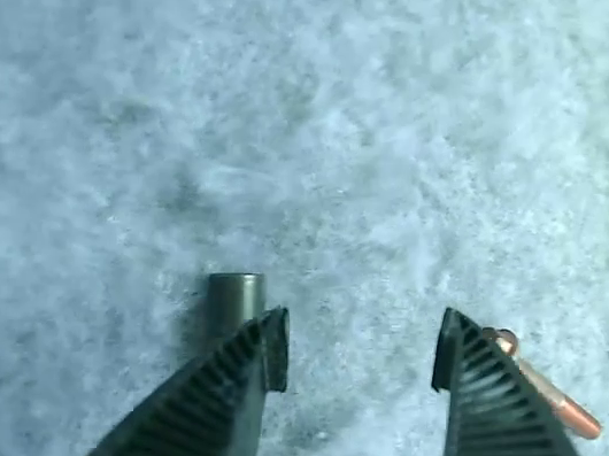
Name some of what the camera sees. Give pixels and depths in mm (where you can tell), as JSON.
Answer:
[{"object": "bolt", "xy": [547, 397]}, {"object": "dark sleeve", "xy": [233, 300], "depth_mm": 164}]

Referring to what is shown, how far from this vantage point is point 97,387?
0.532 feet

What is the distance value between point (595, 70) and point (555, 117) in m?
0.033

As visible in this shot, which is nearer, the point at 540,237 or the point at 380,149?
the point at 380,149

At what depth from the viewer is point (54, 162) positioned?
0.159 metres

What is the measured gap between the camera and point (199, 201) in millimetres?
172

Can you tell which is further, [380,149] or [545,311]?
[545,311]

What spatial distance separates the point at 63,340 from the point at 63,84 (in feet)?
0.253

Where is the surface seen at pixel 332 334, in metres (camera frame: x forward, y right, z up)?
(0.185, 0.010, -0.038)

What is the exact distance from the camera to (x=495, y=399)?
94 mm

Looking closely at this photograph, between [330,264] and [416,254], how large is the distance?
0.035 meters

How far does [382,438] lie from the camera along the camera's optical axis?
0.190 meters

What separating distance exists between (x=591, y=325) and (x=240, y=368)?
182mm

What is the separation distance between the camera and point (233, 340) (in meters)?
0.113

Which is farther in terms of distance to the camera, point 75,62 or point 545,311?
point 545,311

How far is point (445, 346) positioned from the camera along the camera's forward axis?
0.114 m

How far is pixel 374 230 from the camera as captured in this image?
191 mm

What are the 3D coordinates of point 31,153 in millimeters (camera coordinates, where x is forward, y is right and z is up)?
(158, -80, 22)
